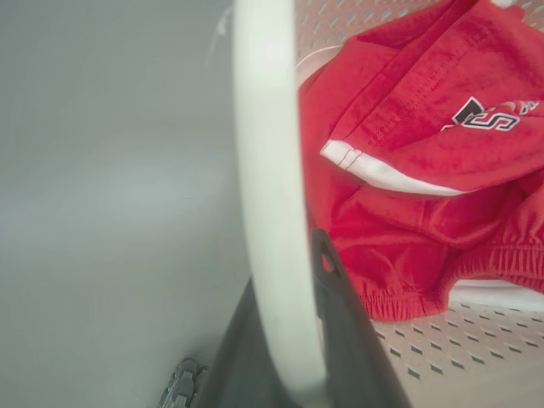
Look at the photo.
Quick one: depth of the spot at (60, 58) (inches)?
Around 14.6 inches

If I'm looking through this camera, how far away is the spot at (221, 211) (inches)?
Around 15.5 inches

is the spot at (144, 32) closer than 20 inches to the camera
Yes

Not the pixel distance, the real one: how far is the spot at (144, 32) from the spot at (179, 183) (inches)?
Around 7.9 inches

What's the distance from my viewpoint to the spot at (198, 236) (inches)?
Around 15.4 inches

